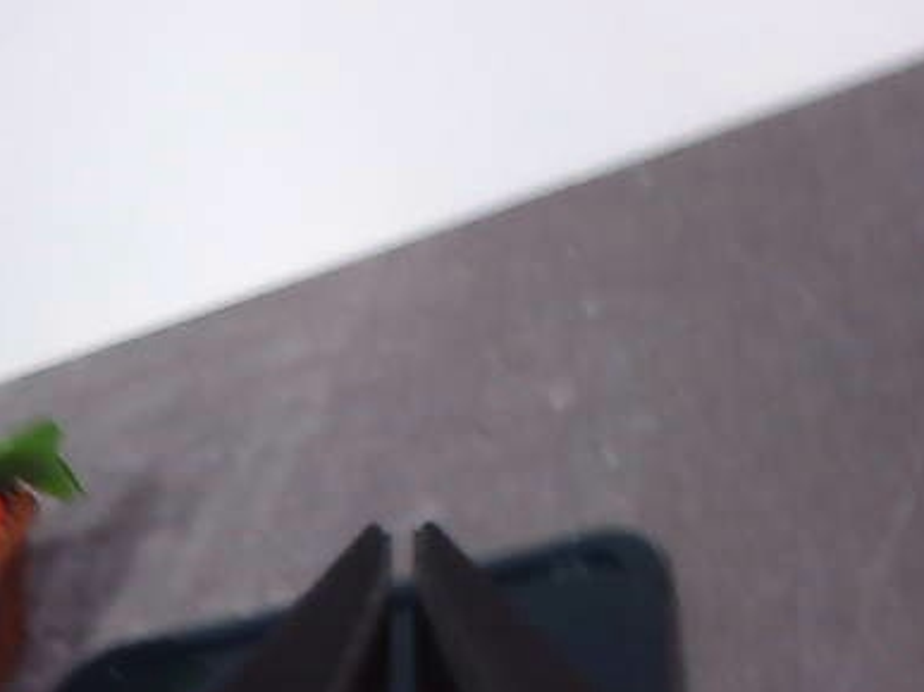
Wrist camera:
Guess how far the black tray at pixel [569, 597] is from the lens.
Maybe 39.6 centimeters.
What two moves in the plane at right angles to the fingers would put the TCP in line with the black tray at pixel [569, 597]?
The offset is 6.3 centimeters right and 17.4 centimeters down.
